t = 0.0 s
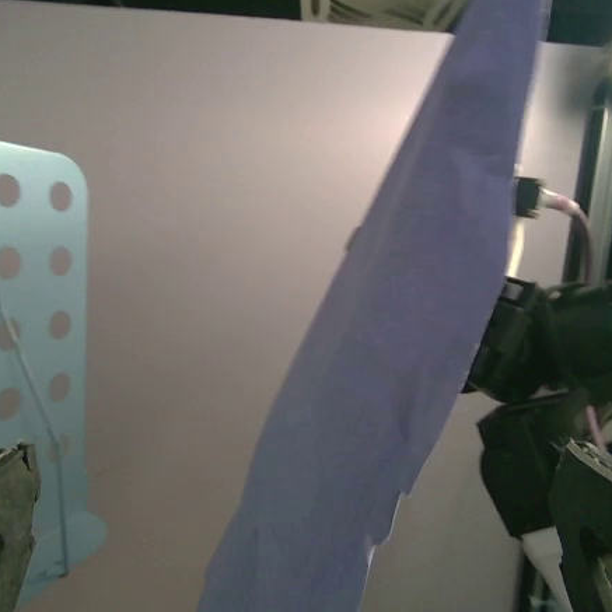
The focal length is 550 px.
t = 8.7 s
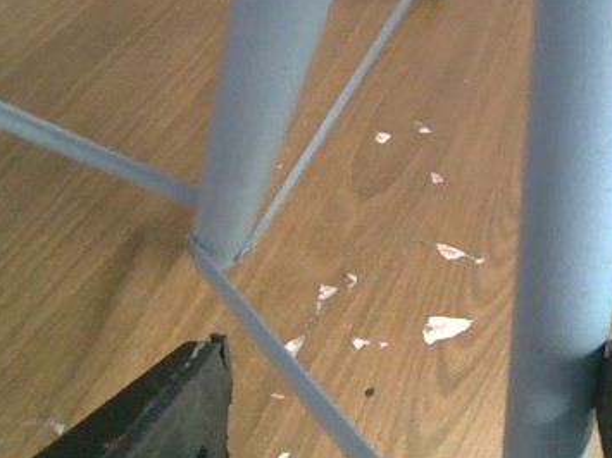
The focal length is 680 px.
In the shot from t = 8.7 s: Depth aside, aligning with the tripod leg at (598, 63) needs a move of 2.0 centimetres to the right and 4.8 centimetres up.
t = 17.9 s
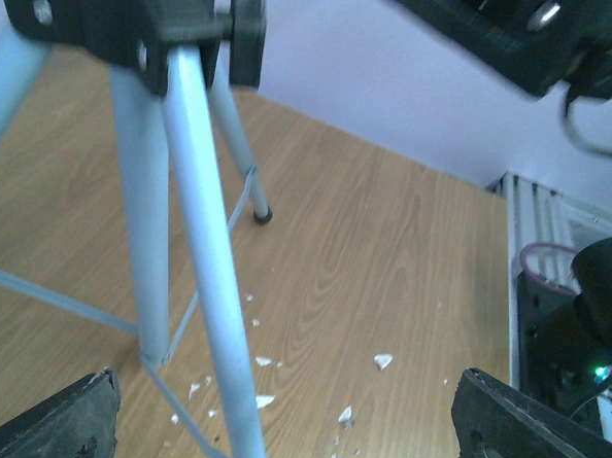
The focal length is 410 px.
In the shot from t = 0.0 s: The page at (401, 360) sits 5.8 centimetres from the gripper's fingertips.
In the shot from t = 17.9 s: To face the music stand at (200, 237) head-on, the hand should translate 2.4 centimetres to the left and 2.4 centimetres up.
